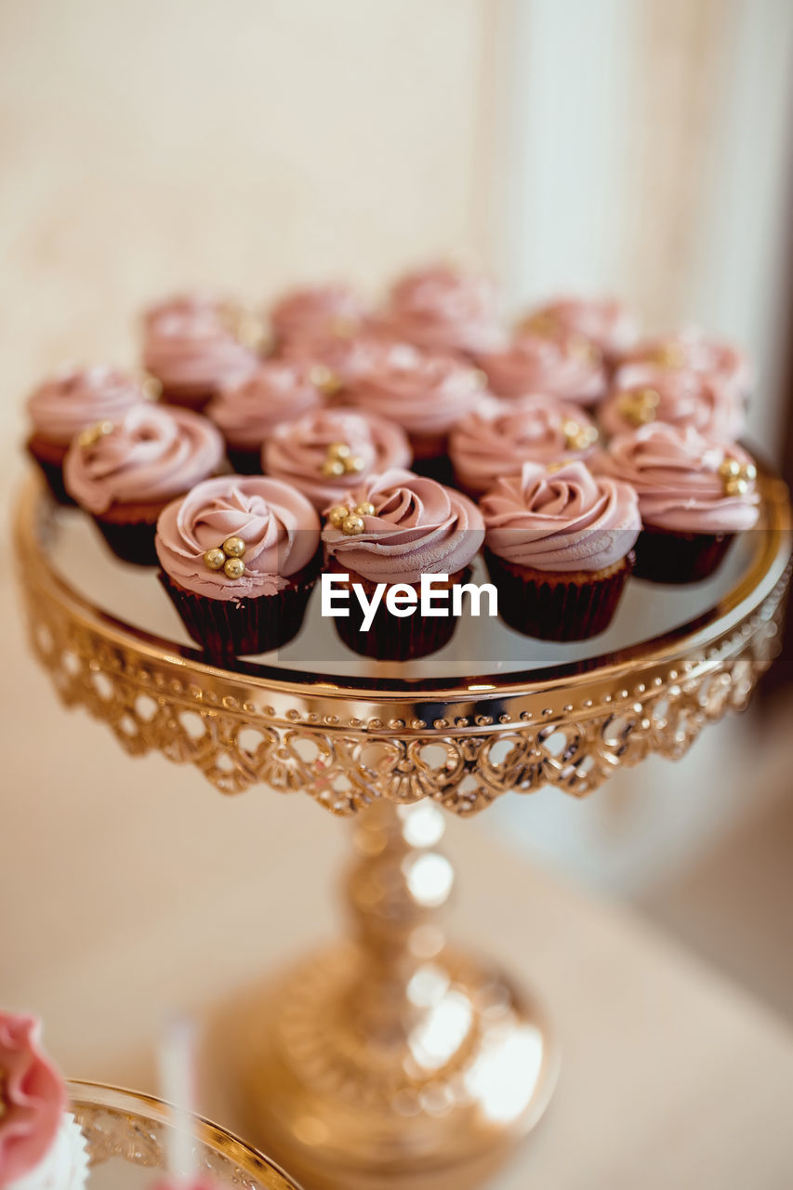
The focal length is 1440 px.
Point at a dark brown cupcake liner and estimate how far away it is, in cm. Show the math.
Pixel: (243, 616)
Edges: (182, 621), (305, 611)
Size in pixels = √((305 - 182)² + (621 - 611)²) = 123 px
Actual size ≈ 4.4 cm
Distance from the camera = focal length × actual size / size in pixels = 1440 × 4.4 / 123 = 51.5 cm
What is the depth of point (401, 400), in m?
0.607
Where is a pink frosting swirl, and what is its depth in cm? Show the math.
Pixel: (682, 479)
Edges: (610, 442), (758, 515)
Size in pixels = √((758 - 610)² + (515 - 442)²) = 165 px
Actual size ≈ 6.1 cm
Distance from the camera = focal length × actual size / size in pixels = 1440 × 6.1 / 165 = 53.2 cm
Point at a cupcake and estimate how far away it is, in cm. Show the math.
Pixel: (399, 557)
Edges: (382, 659), (414, 474)
Size in pixels = √((414 - 382)² + (659 - 474)²) = 188 px
Actual size ≈ 6.5 cm
Distance from the camera = focal length × actual size / size in pixels = 1440 × 6.5 / 188 = 49.8 cm
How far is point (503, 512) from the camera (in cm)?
52.3
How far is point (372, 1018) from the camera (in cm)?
71.1
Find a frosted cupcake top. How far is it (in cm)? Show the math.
Pixel: (244, 521)
Edges: (157, 548), (318, 525)
Size in pixels = √((318 - 157)² + (548 - 525)²) = 163 px
Actual size ≈ 5.7 cm
Distance from the camera = focal length × actual size / size in pixels = 1440 × 5.7 / 163 = 50.4 cm
